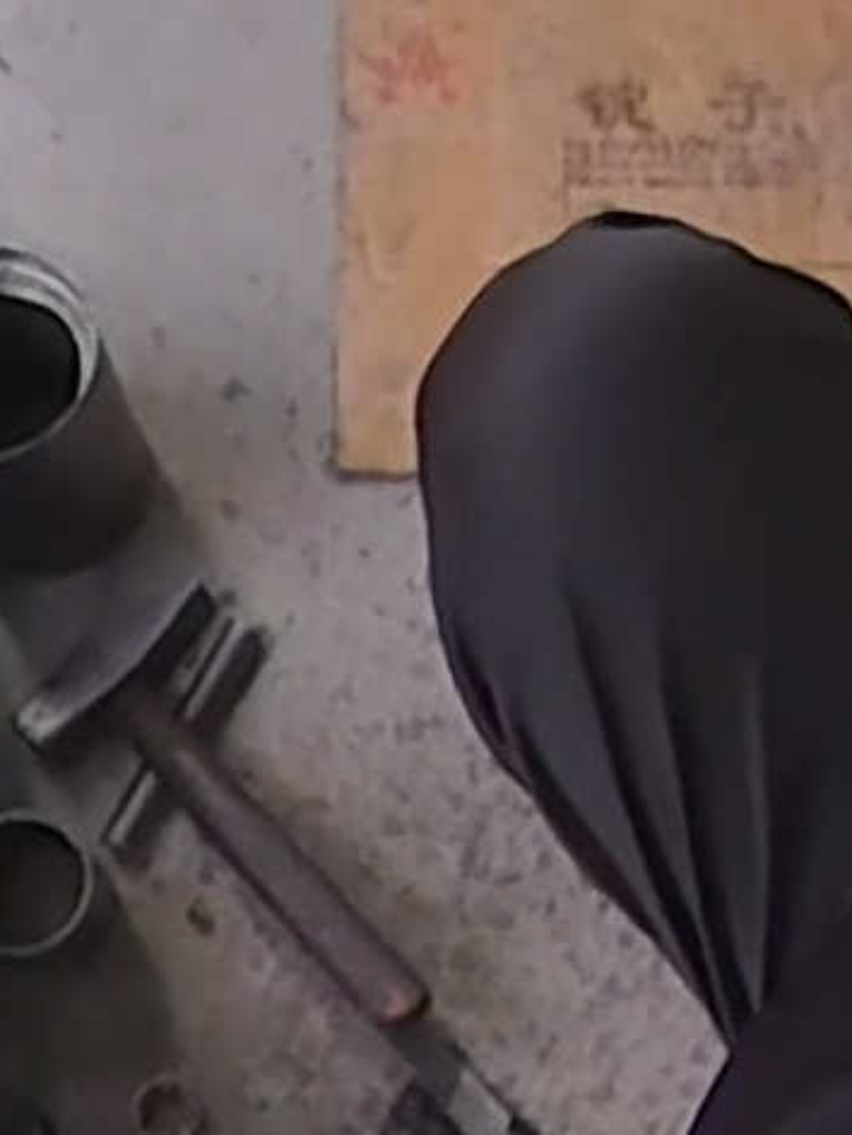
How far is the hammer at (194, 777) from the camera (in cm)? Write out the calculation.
Edges: (156, 599), (393, 1024)
Real size across the view: about 25.9 cm
Size in the image = sqrt((393 - 156)^2 + (1024 - 599)^2) = 487 px
Focal length: about 1800 px
Distance from the camera = focal length * real size / size in the image = 1800 * 25.9 / 487 = 95.7 cm
